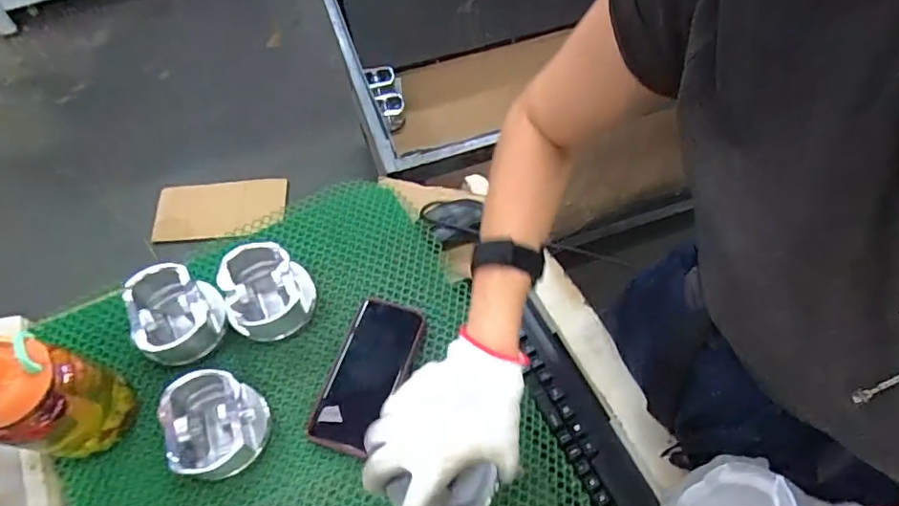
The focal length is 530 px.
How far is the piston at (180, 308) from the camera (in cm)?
56.4
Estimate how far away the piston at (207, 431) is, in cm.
52.2
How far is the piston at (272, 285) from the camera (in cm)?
58.1
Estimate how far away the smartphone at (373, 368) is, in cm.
56.4
